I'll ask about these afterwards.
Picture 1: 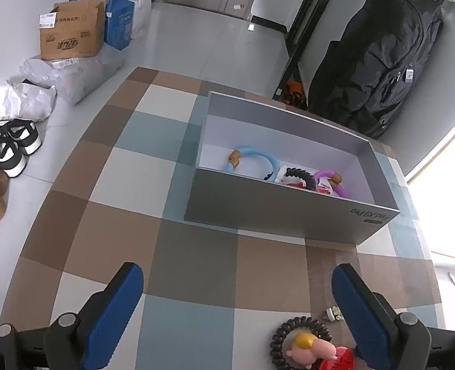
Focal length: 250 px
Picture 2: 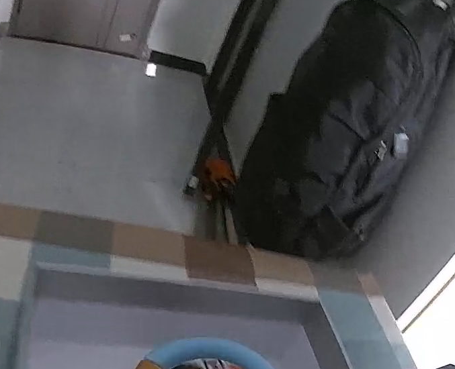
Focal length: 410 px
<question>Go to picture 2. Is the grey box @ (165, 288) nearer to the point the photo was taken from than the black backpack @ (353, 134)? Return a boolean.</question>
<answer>true</answer>
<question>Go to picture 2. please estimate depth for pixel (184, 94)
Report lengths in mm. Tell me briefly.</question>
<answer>Around 2084 mm.</answer>
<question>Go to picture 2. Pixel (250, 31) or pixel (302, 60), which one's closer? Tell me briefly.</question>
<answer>Pixel (302, 60) is closer to the camera.</answer>
